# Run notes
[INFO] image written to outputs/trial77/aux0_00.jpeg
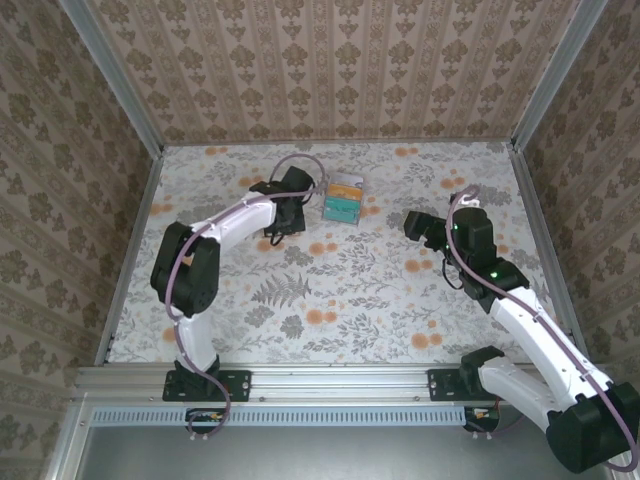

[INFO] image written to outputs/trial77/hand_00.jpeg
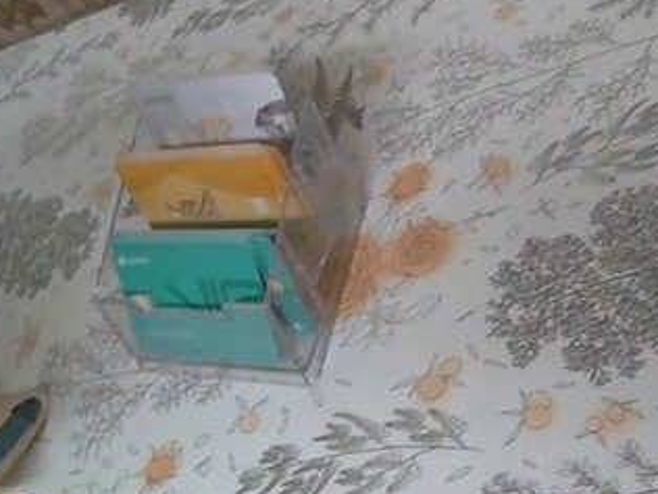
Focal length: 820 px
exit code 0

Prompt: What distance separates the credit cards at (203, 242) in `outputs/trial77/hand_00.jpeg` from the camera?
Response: 36.7 cm

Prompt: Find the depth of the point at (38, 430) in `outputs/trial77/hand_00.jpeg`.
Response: 43.4 cm

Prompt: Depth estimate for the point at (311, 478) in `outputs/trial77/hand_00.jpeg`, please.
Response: 34.6 cm

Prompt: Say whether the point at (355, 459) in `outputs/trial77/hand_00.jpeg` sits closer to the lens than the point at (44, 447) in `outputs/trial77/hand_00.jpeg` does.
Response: yes

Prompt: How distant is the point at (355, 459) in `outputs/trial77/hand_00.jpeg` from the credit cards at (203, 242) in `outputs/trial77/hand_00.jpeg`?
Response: 11.4 cm

